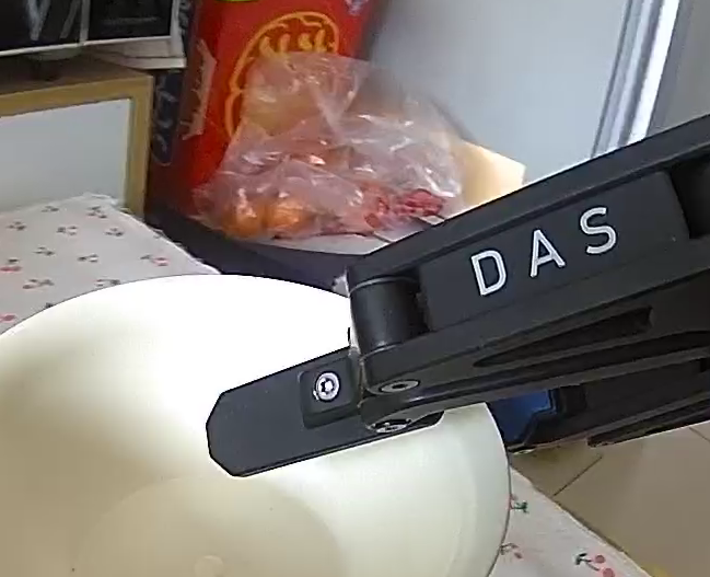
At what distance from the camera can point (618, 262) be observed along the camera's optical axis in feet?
0.315

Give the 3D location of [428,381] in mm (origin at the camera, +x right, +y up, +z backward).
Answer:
(11, -13, -119)

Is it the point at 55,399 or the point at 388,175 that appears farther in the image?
the point at 388,175

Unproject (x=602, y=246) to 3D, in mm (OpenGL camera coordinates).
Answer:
(30, 6, -97)

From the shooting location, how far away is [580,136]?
2.667 feet

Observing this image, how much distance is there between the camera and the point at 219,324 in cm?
18.9

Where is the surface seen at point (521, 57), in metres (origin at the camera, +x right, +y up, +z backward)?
(0.180, 0.248, -0.830)

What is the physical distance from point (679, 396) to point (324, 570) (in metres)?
0.085

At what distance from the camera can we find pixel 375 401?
0.135 m

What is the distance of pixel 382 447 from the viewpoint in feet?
0.561

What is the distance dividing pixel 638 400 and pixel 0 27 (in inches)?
17.45

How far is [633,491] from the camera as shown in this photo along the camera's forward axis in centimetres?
96.0

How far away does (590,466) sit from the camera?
973 mm

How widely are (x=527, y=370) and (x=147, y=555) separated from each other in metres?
0.090

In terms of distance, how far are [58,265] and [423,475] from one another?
1.241 feet

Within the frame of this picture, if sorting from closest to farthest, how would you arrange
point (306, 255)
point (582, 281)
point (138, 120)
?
point (582, 281) → point (138, 120) → point (306, 255)

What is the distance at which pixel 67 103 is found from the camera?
567 mm

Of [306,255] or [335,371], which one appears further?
[306,255]

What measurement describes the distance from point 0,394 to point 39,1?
15.69 inches

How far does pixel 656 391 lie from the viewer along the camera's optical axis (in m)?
0.168

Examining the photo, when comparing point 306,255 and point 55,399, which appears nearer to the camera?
point 55,399

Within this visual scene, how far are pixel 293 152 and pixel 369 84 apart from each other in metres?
0.109

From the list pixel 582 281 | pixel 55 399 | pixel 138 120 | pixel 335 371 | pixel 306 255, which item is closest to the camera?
pixel 582 281
